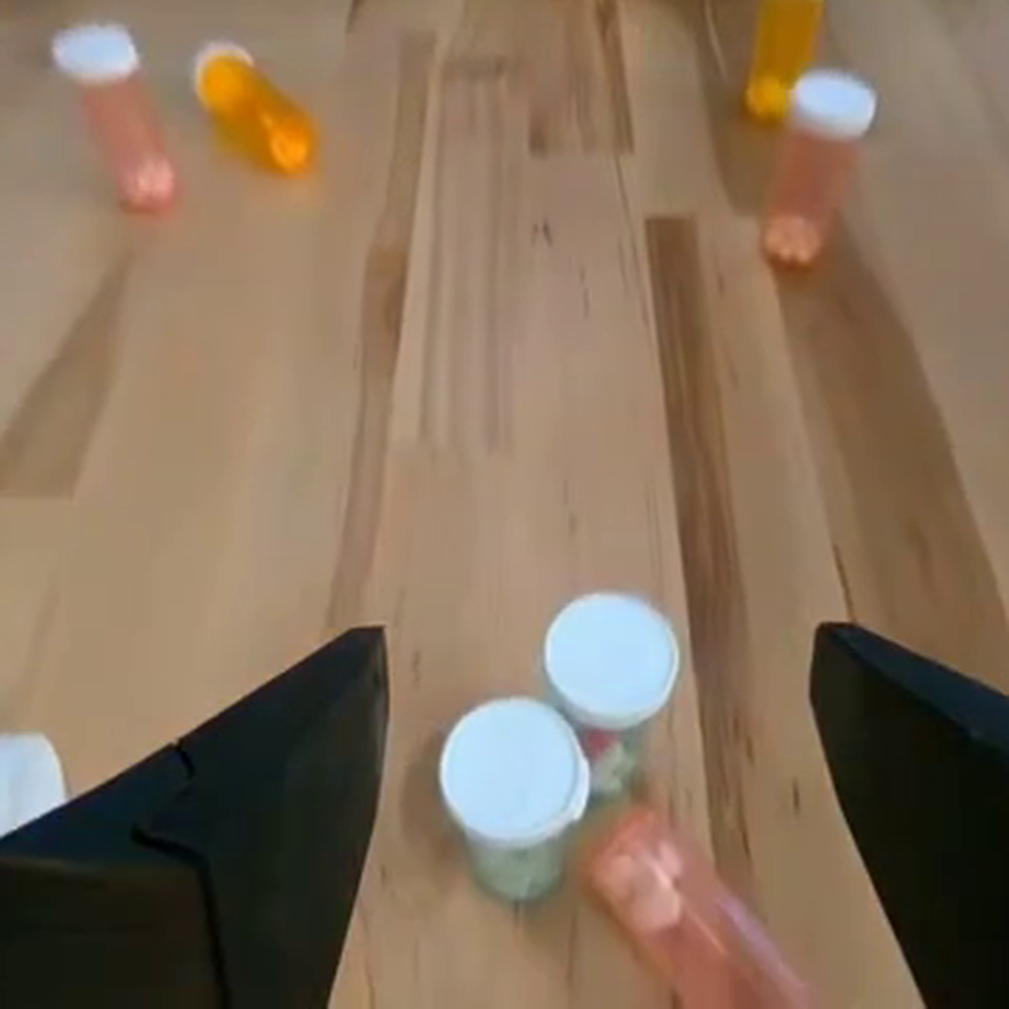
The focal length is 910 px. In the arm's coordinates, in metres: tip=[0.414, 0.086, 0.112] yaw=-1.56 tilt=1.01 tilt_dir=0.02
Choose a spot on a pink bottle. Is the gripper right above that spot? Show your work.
Pink bottle: pixel (699, 937)
Going straight down, the gripper lands at: (585, 912)
Offset right in the picture ≈ 0.025 m
Offset up in the picture ≈ -0.005 m
Picture right, in the arm's axes = (cos(yaw), sin(yaw)) = (cos(-1.56), sin(-1.56)) = (0.011, -1.000)
Picture up, in the arm's axes = (-sin(yaw), cos(yaw)) = (1.000, 0.011)
Move = offset right × picture right + offset up × picture up = 0.025 × (0.011, -1.000) + (-0.005) × (1.000, 0.011) = (-0.005, -0.025) m
Goal = tip + move = (0.414, 0.086) + (-0.005, -0.025) = (0.409, 0.061) m
Length of the move = √((-0.005)² + (-0.025)²) = 0.025 m
Lined up (within 0.02 m)? 0.025 ≥ 0.02, so no
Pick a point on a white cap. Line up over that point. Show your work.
White cap: pixel (612, 646)
Going straight down, the gripper lands at: (585, 912)
Offset right in the picture ≈ 0.004 m
Offset up in the picture ≈ 0.035 m
Picture right, in the arm's axes = (cos(yaw), sin(yaw)) = (cos(-1.56), sin(-1.56)) = (0.011, -1.000)
Picture up, in the arm's axes = (-sin(yaw), cos(yaw)) = (1.000, 0.011)
Move = offset right × picture right + offset up × picture up = 0.004 × (0.011, -1.000) + 0.035 × (1.000, 0.011) = (0.035, -0.004) m
Goal = tip + move = (0.414, 0.086) + (0.035, -0.004) = (0.449, 0.082) m
Length of the move = √(0.035² + (-0.004)²) = 0.035 m
Lined up already (within 0.02 m)? 0.035 ≥ 0.02, so no
